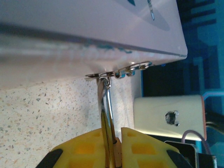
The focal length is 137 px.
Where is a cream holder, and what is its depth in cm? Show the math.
Pixel: (168, 115)
Edges: (134, 119), (204, 117)
Size in pixels = √((204 - 134)² + (119 - 117)²) = 70 px
True size ≈ 20.1 cm
Depth = focal length · true size / size in pixels = 137 · 20.1 / 70 = 39.3 cm
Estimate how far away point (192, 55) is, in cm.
57.0
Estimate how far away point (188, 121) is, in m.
0.383
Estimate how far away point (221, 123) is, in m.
0.412
